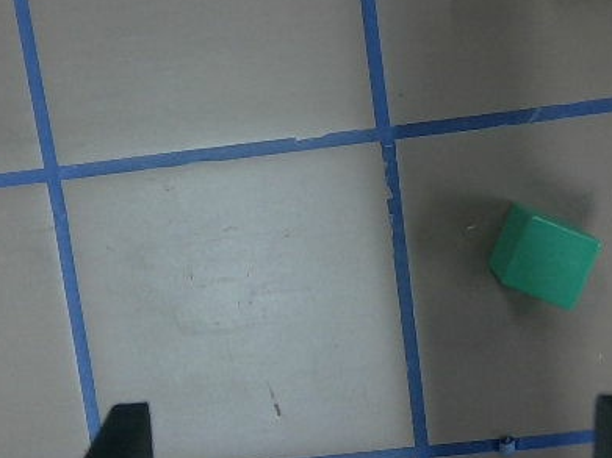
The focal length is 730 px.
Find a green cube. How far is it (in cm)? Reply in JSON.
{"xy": [542, 257], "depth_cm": 46.3}
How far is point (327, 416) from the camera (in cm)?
53.8
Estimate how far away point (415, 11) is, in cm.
49.9
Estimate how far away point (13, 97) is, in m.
0.516
